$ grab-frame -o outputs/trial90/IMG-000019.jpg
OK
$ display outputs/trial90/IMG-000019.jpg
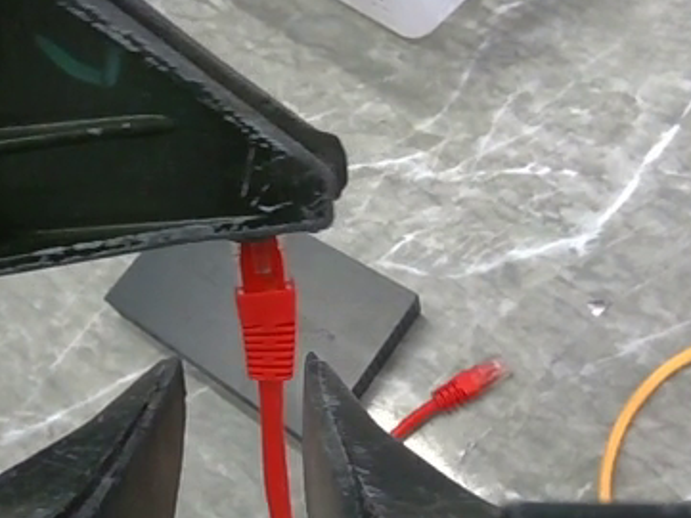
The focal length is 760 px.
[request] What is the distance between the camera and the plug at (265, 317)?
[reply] roughly 16.3 centimeters
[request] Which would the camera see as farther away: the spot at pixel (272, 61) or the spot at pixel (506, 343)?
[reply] the spot at pixel (272, 61)
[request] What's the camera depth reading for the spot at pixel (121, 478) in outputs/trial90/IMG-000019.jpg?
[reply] roughly 8.7 centimeters
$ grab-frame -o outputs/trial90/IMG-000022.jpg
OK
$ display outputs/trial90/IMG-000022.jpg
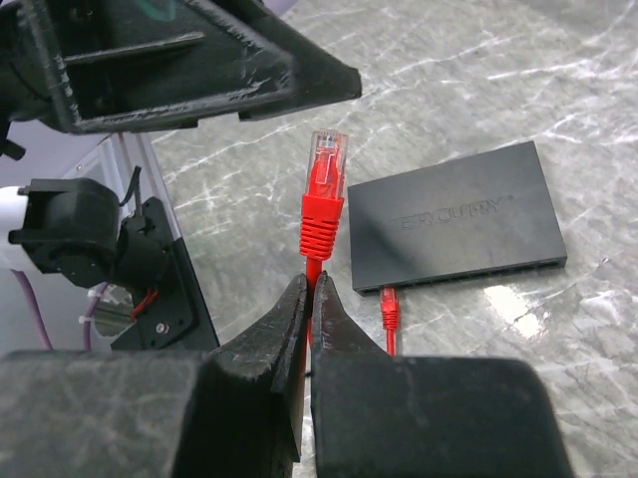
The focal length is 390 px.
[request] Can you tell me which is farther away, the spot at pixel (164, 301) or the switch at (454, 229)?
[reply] the spot at pixel (164, 301)
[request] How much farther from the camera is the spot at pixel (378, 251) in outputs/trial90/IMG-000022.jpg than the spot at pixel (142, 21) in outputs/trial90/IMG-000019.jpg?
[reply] 19.0 centimeters
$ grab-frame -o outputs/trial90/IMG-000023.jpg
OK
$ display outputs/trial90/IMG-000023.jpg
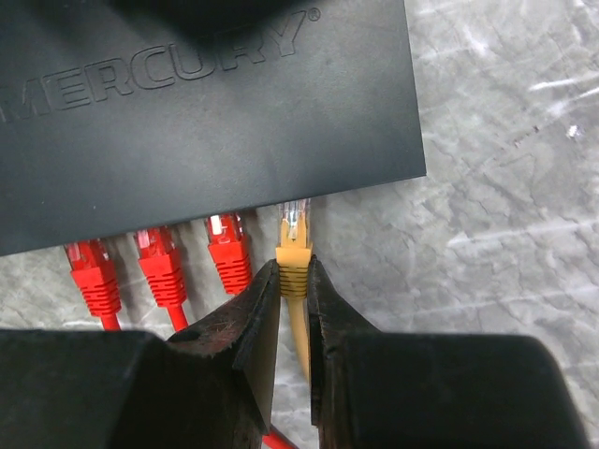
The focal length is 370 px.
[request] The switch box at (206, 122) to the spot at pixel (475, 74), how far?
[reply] roughly 9.6 centimeters
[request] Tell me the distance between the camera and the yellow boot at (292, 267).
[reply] roughly 13.9 centimeters
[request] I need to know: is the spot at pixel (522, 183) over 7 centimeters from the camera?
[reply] yep
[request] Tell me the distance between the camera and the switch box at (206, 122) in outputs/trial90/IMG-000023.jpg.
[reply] roughly 11.5 centimeters
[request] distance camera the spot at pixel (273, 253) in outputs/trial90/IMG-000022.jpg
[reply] roughly 40.4 centimeters
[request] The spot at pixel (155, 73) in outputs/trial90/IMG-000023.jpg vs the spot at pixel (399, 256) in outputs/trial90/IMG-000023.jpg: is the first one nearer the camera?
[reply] yep
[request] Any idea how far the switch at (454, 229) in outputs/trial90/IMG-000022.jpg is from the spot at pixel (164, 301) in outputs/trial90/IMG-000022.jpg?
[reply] roughly 31.1 centimeters
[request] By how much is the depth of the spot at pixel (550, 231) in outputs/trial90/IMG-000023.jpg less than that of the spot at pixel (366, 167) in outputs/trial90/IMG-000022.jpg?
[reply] 25.3 centimeters
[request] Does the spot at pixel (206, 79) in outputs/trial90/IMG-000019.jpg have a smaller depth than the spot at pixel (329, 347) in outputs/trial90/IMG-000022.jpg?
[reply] nope
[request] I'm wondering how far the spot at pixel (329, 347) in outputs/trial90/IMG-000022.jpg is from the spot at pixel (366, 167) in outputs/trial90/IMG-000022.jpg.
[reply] roughly 33.1 centimeters
